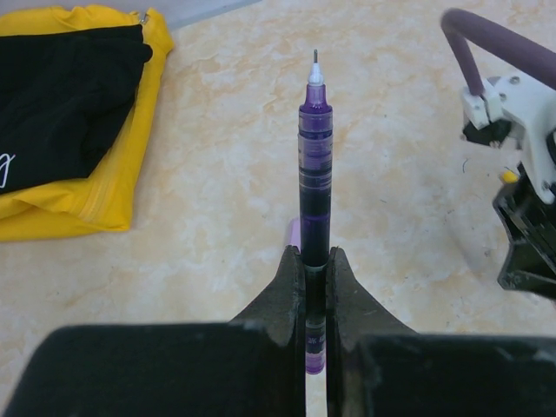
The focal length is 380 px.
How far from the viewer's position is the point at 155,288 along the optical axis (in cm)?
39.3

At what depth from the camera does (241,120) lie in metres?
0.457

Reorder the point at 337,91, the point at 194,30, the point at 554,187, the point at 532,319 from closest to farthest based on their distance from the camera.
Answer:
the point at 554,187 < the point at 532,319 < the point at 337,91 < the point at 194,30

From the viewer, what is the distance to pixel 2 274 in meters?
0.419

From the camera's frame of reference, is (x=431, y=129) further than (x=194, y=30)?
No

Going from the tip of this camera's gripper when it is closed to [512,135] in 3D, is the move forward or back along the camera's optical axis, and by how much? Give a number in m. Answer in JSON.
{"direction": "forward", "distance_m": 0.055}

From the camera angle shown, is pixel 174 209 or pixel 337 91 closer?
pixel 174 209

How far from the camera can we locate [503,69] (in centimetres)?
44.2

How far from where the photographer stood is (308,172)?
10.5 centimetres

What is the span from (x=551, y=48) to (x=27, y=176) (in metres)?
0.609

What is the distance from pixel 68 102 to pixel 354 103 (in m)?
0.299

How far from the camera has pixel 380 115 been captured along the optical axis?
438mm

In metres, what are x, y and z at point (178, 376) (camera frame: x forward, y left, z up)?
(0.033, 0.008, -0.014)

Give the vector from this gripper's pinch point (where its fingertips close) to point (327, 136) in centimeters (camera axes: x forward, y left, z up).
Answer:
(-4.8, 0.3, 3.9)

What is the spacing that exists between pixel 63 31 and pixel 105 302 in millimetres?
321

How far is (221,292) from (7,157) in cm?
22.9

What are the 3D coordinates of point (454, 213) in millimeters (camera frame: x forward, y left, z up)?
(382, -189, -5)

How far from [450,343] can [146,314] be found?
39.1cm

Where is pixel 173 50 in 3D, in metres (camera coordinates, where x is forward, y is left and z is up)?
(0.511, 0.136, 0.208)

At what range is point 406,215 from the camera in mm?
389

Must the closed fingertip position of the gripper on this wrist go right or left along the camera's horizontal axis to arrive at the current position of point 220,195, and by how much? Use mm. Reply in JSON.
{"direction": "left", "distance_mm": 79}

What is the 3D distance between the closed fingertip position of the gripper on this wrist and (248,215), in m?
0.266

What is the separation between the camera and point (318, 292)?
9.8cm

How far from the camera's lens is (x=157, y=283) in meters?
0.395

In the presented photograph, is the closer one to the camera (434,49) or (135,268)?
(135,268)

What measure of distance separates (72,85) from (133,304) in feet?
0.785

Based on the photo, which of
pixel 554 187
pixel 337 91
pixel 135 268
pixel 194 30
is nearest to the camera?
pixel 554 187
